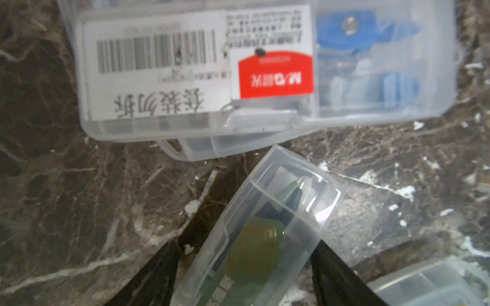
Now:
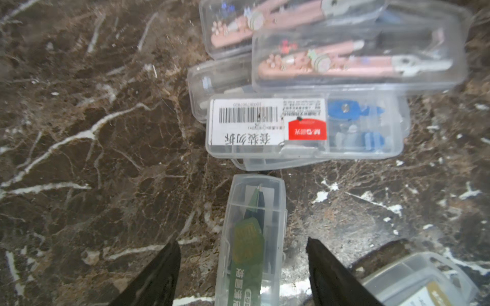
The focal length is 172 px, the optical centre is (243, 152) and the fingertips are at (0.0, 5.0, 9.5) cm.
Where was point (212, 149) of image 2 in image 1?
[94, 128]
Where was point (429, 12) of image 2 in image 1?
out of view
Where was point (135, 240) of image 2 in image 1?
[36, 265]
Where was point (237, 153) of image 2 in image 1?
[145, 133]
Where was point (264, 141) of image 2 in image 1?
[193, 106]
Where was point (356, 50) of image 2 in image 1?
out of view
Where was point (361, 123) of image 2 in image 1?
[378, 57]
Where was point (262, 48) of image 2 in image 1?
out of view
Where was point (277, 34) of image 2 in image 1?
out of view
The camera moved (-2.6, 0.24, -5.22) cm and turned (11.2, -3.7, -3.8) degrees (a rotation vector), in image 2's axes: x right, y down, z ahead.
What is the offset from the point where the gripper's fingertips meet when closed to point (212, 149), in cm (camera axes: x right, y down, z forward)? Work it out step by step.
In image 1: (94, 128)
Lens distortion: small
With the camera's turn undone = (94, 128) rotated by (-11.2, 3.7, 3.8) degrees = (115, 153)
Disparity in x = 115 - 212 = -97 px
Pixels from centre = 115 - 243 = -128 px
Depth = (focal length · move right - pixels from centre · move ahead) / disparity = (172 · (-2.6) - (-128) · (-5.22)) / (-97) = (-447.2 - 668.16) / (-97) = -1115.36 / (-97) = 11.5 cm
Right of the camera = (x - centre x) · depth / focal length = (212 - 243) · 11.5 / 172 = -2.1 cm
Down from the camera = (y - centre y) · depth / focal length = (149 - 152) · 11.5 / 172 = -0.2 cm
Offset = (right, down, depth) - fingertips = (-2.1, -0.2, 11.5) - (0.0, 5.0, 9.5) = (-2.1, -5.2, 2.0) cm
Is that point where the fingertips would close? no
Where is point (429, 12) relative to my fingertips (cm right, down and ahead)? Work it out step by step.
In image 1: out of view, so can't triangulate
Estimated depth ≈ 14.1 cm
Right of the camera ≈ 15.4 cm
Down from the camera ≈ -10.8 cm
Offset = (right, down, depth) - fingertips = (15.4, -10.8, 14.1) - (0.0, 5.0, 9.5) = (15.4, -15.8, 4.6) cm
Is that point where the fingertips would close? no
